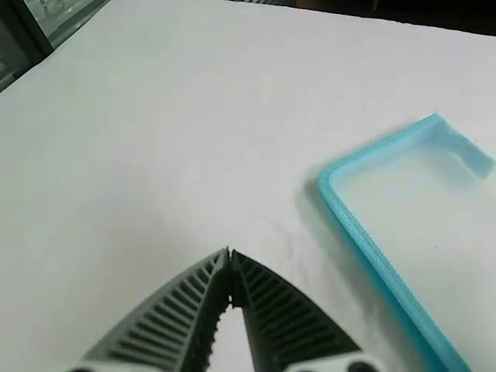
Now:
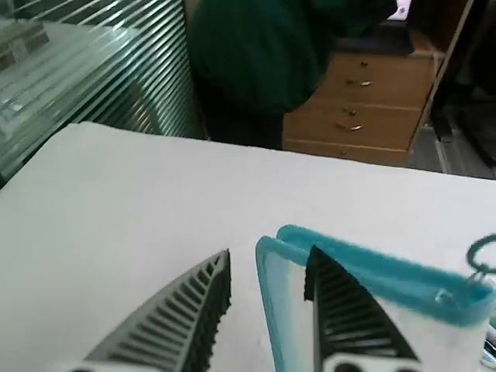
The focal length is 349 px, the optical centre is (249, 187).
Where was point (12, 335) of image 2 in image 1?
[26, 244]
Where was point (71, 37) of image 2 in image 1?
out of view
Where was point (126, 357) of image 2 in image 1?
on the gripper
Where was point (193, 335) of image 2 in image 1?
on the gripper
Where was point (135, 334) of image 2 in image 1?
on the gripper
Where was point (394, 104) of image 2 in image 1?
out of view
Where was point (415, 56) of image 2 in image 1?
out of view
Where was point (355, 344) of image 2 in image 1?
on the gripper
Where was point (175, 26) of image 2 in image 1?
out of view
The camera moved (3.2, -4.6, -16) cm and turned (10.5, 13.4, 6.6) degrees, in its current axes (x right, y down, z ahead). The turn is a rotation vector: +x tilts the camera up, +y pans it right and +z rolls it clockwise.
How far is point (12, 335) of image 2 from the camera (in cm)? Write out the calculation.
Same point in image 1: (26, 244)
Lens distortion: small
Corrected for the turn = (26, 244) rotated by (-10.5, -13.4, -6.6) degrees = (-118, 372)
Disparity in x = -118 - 12 = -130 px
Pixels from centre = -118 - 249 = -367 px
Depth = (focal length × move right - pixels from centre × move ahead) / disparity = (349 × 3.2 - (-367) × (-16)) / (-130) = (1116.8 - 5872) / (-130) = -4755.2 / (-130) = 36.6 cm
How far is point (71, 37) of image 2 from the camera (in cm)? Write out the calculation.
Same point in image 1: out of view, so can't triangulate
Estimated depth ≈ 74.2 cm
